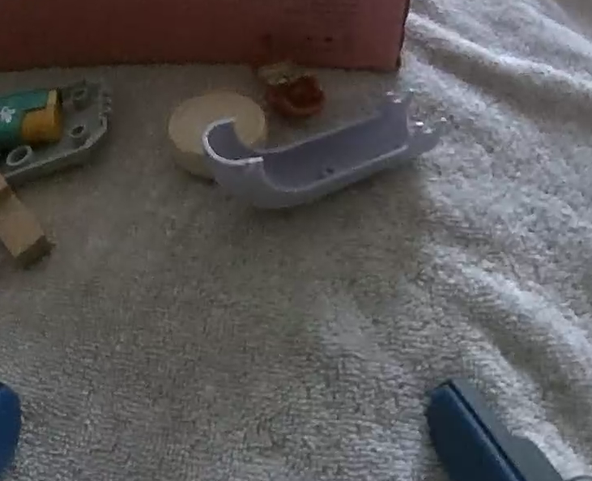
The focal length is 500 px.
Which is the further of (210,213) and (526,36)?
(526,36)

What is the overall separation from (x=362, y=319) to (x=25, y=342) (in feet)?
0.295

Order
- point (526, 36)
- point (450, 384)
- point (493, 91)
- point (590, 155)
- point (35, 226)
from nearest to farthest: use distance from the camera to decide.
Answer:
point (450, 384)
point (35, 226)
point (590, 155)
point (493, 91)
point (526, 36)

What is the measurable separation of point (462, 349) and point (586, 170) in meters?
0.091

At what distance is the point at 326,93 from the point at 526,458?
0.140m

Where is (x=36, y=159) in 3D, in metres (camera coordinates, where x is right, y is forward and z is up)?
(-0.087, 0.150, 0.028)

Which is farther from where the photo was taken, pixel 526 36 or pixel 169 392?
pixel 526 36

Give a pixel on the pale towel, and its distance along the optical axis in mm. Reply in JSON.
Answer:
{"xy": [321, 338], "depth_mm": 122}

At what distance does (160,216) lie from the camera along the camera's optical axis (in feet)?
0.473

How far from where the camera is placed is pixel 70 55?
0.186 meters

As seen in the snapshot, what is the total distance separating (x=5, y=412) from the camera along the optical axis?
94mm

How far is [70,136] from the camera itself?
0.495 feet

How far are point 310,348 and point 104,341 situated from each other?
0.053m

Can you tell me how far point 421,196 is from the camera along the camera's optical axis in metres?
0.149

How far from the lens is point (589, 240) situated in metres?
0.140

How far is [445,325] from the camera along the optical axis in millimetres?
125

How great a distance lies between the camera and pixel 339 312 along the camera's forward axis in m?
0.127

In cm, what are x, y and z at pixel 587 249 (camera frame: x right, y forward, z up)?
(9.3, 13.8, -0.3)
